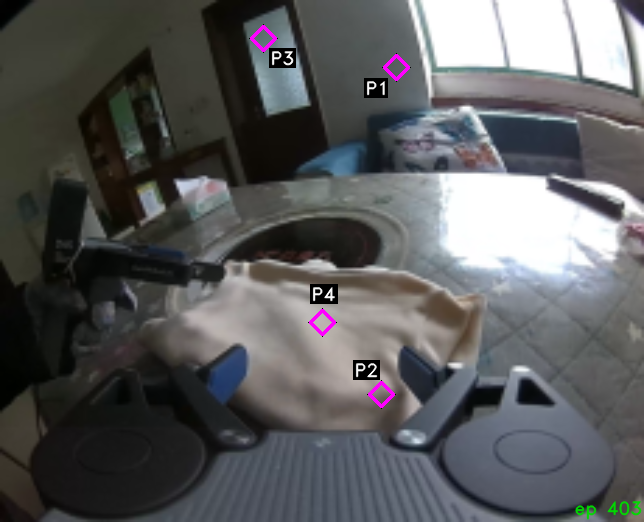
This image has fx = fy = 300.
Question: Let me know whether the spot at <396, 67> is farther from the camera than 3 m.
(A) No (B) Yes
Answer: (A)

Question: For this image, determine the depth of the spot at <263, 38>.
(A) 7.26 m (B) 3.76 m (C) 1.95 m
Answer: (C)

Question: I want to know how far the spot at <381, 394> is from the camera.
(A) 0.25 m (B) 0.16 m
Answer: (B)

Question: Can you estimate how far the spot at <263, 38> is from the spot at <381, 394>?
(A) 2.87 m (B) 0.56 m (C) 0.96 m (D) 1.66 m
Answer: (A)

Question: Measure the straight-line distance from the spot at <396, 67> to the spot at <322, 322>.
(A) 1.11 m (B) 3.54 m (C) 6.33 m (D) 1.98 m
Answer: (D)

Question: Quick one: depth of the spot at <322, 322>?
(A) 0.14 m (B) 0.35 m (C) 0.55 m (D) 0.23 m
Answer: (D)

